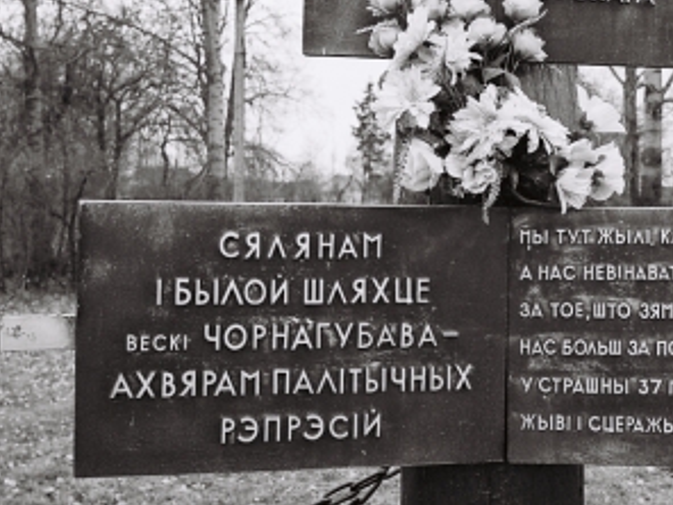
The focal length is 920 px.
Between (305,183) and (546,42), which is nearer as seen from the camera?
(546,42)

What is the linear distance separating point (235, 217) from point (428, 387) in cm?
77

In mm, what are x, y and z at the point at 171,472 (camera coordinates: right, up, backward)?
(-460, -623, -2856)

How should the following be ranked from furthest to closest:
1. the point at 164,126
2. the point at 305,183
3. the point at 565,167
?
the point at 305,183, the point at 164,126, the point at 565,167

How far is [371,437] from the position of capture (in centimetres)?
282

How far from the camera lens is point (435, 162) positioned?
8.56 ft

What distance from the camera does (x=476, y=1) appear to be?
2692 millimetres

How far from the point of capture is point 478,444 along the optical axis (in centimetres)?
280

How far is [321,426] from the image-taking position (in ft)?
9.27

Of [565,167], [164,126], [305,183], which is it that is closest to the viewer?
[565,167]

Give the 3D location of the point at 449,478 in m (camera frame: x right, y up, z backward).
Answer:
(0.35, -0.68, -2.87)

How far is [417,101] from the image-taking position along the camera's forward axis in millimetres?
2616

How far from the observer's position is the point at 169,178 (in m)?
29.7

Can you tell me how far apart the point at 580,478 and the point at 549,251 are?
733 mm

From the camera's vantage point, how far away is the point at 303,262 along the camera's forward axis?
284 centimetres

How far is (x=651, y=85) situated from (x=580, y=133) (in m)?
13.3

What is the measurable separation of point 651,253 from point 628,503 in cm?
353

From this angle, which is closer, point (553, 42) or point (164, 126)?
point (553, 42)

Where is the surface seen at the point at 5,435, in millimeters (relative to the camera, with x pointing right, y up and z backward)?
(-2573, -1420, -8057)

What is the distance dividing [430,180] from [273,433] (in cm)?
87

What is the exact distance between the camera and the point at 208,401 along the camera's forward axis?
2.84 meters

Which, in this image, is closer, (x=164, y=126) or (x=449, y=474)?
(x=449, y=474)

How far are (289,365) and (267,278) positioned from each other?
0.86 feet
